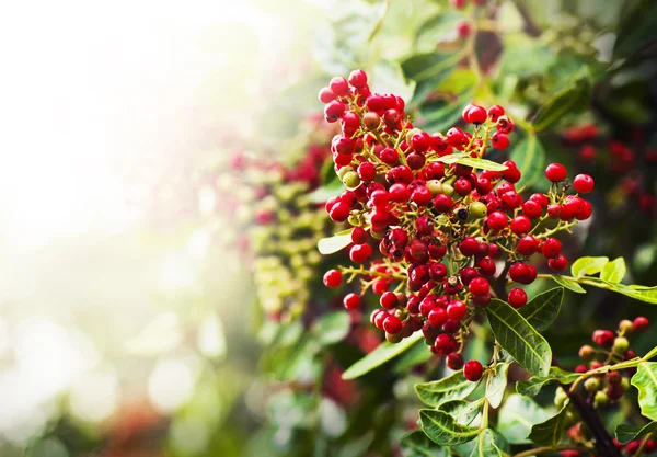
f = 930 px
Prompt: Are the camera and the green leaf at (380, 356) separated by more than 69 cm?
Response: nope

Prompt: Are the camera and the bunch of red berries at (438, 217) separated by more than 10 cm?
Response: yep

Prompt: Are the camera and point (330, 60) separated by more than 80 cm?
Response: nope

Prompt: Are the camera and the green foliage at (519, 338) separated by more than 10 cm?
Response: yep

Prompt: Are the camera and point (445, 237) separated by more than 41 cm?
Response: nope

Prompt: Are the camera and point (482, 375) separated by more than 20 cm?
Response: yep

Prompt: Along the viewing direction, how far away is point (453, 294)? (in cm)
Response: about 25.7 cm

